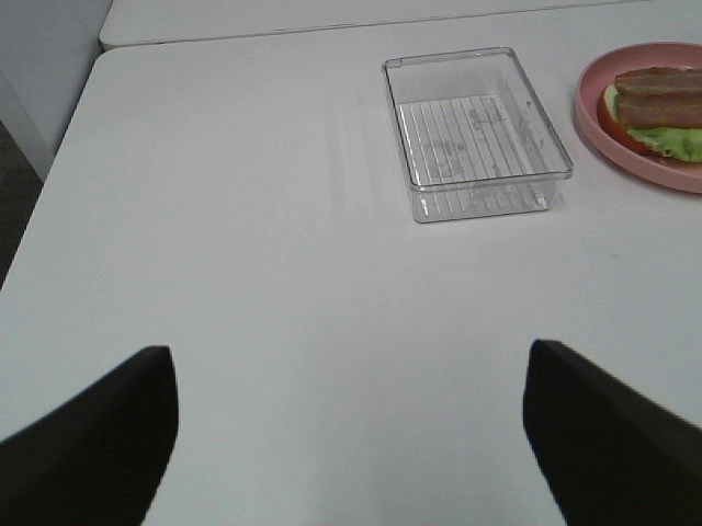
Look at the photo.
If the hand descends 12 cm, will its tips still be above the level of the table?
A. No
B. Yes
B
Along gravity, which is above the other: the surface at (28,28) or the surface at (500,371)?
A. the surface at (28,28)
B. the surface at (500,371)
A
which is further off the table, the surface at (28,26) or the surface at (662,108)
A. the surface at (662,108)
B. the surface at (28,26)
B
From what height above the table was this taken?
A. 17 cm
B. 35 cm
B
